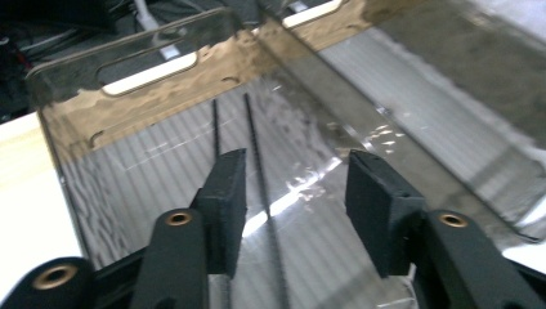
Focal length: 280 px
* **the chopsticks at (258, 168) distance from viewpoint:** 9.4 in
